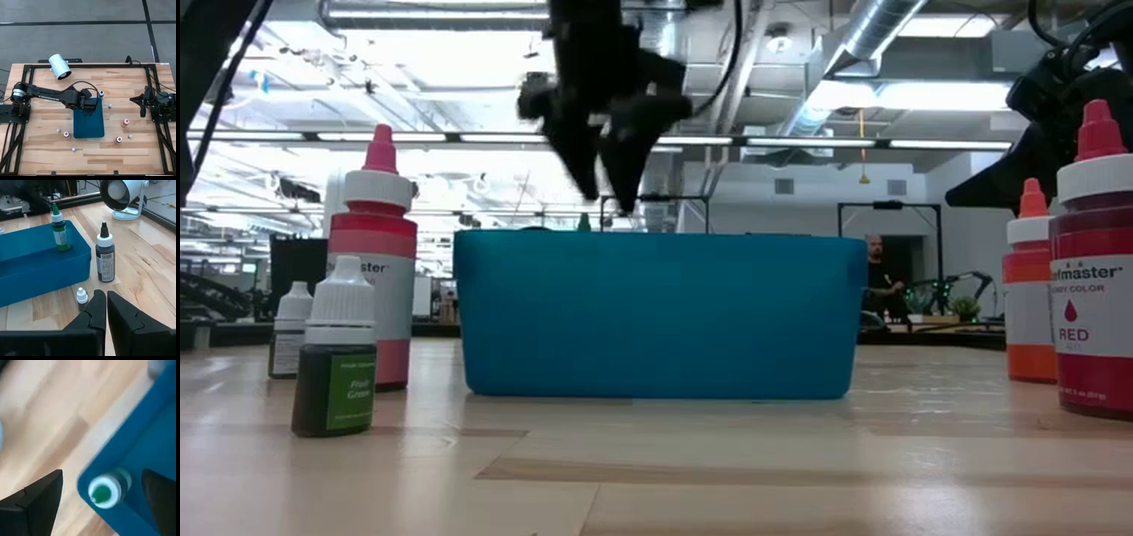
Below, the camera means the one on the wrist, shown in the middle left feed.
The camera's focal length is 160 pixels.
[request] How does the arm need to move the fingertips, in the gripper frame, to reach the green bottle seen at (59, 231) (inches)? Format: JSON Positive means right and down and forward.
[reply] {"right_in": -3.4, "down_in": -0.2, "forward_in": 11.8}
